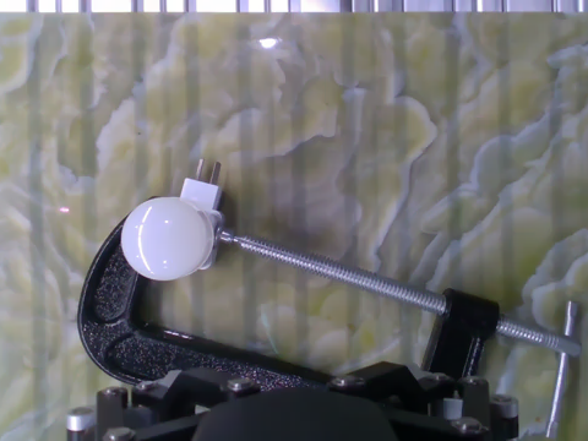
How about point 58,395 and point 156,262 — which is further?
point 58,395

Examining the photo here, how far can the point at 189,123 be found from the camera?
16.77 inches

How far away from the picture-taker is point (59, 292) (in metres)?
0.427

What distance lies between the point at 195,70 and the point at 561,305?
0.336 m

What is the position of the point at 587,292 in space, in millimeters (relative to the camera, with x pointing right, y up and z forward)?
(227, -55, 427)

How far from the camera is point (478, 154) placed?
42.6cm

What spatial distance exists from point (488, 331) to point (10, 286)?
358 millimetres

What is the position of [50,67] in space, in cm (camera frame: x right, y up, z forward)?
(-18.5, 11.6, 42.5)

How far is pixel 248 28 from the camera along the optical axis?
0.425m

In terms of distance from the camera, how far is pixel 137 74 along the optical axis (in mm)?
425

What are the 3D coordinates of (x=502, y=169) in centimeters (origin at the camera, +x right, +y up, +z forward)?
(16.2, 3.9, 42.6)

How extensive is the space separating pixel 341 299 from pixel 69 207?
0.219m

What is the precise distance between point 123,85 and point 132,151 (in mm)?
51

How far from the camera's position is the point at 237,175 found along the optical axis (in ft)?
1.398

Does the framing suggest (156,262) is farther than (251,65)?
No

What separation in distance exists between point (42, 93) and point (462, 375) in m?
0.380

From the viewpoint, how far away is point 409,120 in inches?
16.76

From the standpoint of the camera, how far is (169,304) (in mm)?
427

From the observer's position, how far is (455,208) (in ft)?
1.398

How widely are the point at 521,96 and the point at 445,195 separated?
3.81 inches

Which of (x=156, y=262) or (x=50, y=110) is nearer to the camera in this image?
(x=156, y=262)
